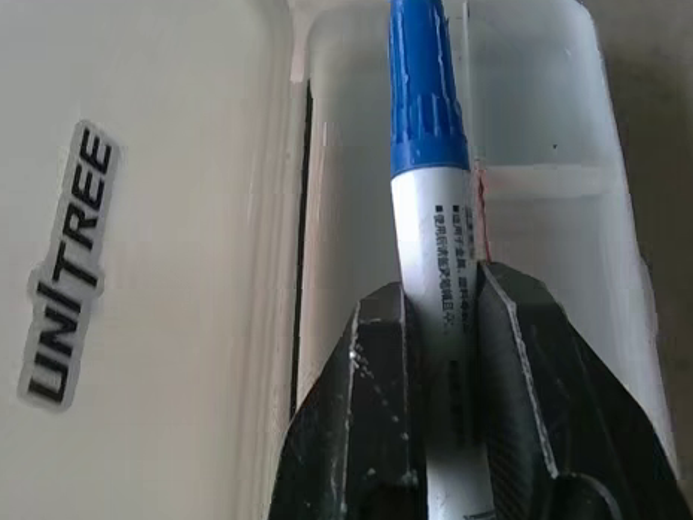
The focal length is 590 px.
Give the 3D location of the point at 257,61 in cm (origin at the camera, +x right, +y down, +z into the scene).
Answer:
(-2.5, -5.5, 16.6)

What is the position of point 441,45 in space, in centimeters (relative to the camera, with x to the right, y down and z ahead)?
(1.8, -4.0, 10.8)

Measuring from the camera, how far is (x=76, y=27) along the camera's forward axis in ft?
0.395

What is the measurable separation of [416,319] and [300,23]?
143 millimetres

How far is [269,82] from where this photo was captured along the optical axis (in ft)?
0.545

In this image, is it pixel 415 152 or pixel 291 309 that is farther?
pixel 291 309

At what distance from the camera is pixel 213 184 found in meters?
0.144

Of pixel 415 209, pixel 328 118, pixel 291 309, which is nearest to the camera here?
pixel 415 209

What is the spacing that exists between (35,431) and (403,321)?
0.065 metres

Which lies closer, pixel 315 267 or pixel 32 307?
pixel 32 307

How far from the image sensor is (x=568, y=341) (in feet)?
0.228

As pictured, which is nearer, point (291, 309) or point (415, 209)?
point (415, 209)

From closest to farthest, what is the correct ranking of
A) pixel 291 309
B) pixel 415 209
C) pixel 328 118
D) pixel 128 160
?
pixel 415 209, pixel 128 160, pixel 291 309, pixel 328 118

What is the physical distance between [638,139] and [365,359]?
0.446ft

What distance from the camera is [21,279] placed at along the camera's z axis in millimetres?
104

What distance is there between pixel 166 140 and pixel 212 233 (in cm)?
2.3

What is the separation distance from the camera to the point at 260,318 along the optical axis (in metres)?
0.143

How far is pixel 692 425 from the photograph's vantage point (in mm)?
135

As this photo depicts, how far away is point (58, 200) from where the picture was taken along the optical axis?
113 millimetres

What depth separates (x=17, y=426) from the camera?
0.321ft

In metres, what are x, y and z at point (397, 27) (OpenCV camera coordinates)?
(0.010, -0.044, 0.111)

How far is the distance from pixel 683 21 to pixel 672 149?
0.048 m
